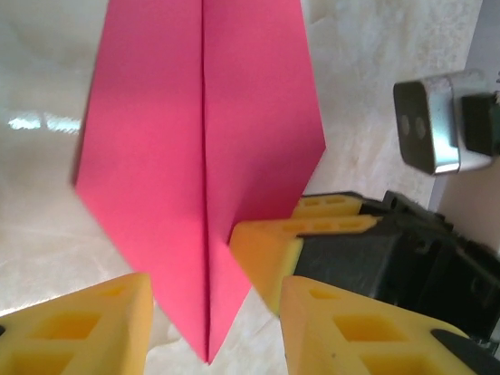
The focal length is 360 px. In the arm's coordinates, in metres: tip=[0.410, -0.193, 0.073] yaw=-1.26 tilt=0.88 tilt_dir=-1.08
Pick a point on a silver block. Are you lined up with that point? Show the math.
Silver block: at (433, 122)
Going straight down, the gripper lands at: (96, 223)
Offset right in the image ≈ 0.079 m
Offset up in the image ≈ 0.037 m
Image right, in the arm's axes = (cos(yaw), sin(yaw)) = (cos(-1.26), sin(-1.26)) = (0.306, -0.952)
Image up, in the arm's axes = (-sin(yaw), cos(yaw)) = (0.952, 0.306)
Move = offset right × image right + offset up × image up = 0.079 × (0.306, -0.952) + 0.037 × (0.952, 0.306) = (0.059, -0.064) m
New position = tip + move = (0.410, -0.193) + (0.059, -0.064) = (0.469, -0.257) m
Distance to move = √(0.059² + (-0.064)²) = 0.087 m
Lined up (within 0.02 m)? 0.087 ≥ 0.02, so no
